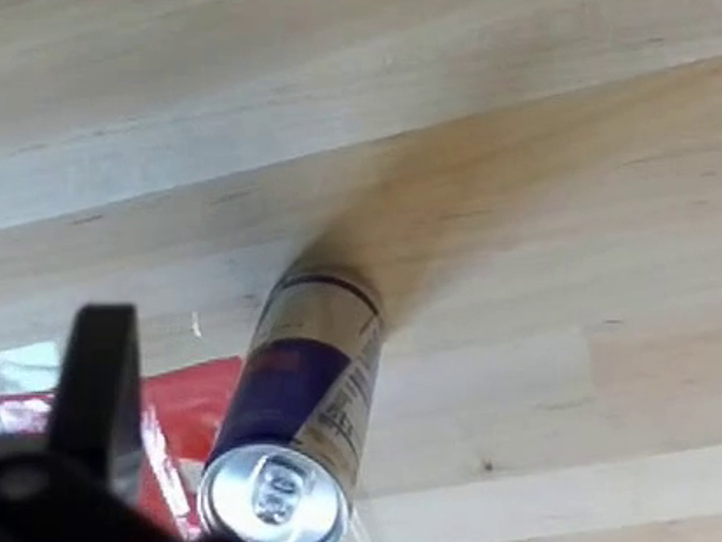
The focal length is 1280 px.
Prompt: What's the straight distance from the surface at (691, 67) over to the surface at (535, 541)?
Response: Straight line: 0.228 m.

Prompt: Report the depth value at the surface at (680, 331).
Response: Approximately 0.536 m.

Prompt: Find the can. Give the pixel, then the depth in m.
Response: (299, 411), 0.441 m

